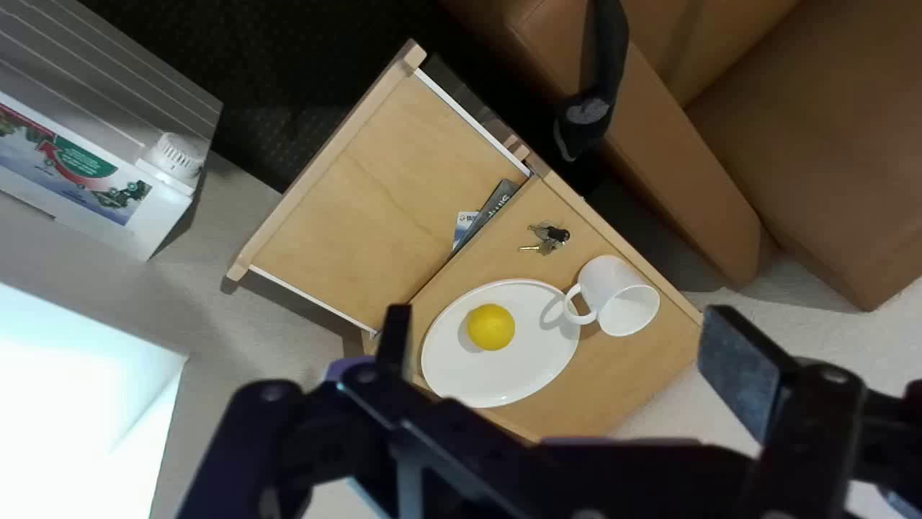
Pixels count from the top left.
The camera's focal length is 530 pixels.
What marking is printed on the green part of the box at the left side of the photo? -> It has a curved red arrow printed on it.
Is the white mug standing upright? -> No, the mug is lying on its side.
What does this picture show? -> A view past a dark gripper shows a small wooden table or cabinet holding a white oval plate with a round yellow object on it, a white mug on its side and some keys, with brown leather-like seating nearby.
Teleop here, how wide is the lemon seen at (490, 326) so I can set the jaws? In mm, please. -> Roughly 74 millimetres.
